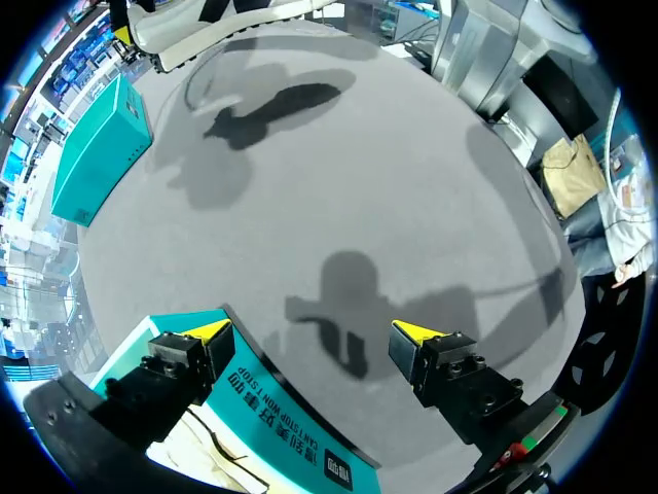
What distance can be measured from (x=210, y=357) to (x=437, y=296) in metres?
0.28

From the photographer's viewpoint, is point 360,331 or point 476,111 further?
point 476,111

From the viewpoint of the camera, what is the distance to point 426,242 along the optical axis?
277 mm

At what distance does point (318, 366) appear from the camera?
0.822 ft

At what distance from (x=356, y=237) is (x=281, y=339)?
0.540 feet

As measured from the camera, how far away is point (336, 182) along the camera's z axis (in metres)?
0.30

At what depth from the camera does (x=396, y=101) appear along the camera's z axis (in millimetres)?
329

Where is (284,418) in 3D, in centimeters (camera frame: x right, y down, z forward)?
(-4.2, 18.9, 18.2)

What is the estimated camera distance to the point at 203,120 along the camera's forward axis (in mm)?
339

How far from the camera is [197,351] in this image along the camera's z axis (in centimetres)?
6.6

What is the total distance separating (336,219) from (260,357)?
0.21 m

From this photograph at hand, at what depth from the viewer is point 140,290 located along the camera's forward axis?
276 millimetres

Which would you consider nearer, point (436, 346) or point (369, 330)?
point (436, 346)

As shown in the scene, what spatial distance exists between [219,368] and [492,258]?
370mm

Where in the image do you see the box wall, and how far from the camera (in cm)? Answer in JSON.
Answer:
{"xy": [279, 422], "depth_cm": 16.9}

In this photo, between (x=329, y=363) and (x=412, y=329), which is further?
(x=329, y=363)

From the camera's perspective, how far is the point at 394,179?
296 millimetres

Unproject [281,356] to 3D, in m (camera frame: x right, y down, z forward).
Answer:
(-0.054, 0.143, 0.254)
